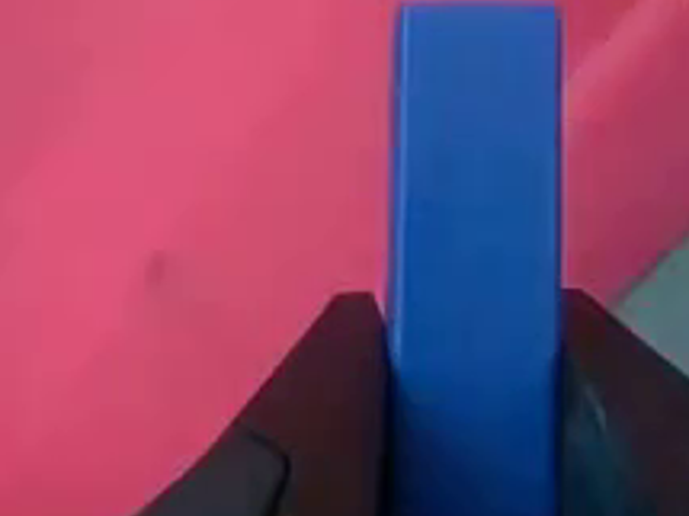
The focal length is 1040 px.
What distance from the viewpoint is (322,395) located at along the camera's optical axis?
0.270 feet

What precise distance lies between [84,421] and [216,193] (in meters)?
0.067

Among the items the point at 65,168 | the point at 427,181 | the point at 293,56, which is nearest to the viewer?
the point at 427,181

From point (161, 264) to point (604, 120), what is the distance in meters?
0.095

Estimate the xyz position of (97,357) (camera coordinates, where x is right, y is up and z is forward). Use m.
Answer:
(-0.054, -0.021, 0.231)

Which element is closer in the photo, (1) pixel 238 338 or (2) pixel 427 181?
(2) pixel 427 181

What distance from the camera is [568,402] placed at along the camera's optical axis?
0.273ft

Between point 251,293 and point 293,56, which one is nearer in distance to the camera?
point 293,56

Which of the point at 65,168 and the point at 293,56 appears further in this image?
the point at 65,168

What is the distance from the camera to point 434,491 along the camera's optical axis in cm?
8.4

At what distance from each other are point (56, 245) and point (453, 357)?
6.04 inches

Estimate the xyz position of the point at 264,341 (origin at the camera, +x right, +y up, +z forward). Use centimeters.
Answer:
(-1.7, -1.7, 22.0)

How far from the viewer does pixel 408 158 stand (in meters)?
0.087

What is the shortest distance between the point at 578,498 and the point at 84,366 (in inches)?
6.76

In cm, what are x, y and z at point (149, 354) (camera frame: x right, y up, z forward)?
(-4.2, -2.0, 22.8)

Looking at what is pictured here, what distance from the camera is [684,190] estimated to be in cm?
13.1

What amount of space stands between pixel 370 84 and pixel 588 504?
126 mm

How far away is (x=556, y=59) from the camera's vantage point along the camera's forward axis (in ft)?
0.284

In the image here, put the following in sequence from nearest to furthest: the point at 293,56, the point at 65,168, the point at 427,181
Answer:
the point at 427,181 → the point at 293,56 → the point at 65,168

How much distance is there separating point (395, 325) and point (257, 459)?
2.0 cm

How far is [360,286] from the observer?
20.8 centimetres

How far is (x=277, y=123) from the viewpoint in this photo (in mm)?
199

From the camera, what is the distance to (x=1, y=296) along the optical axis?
0.754 feet
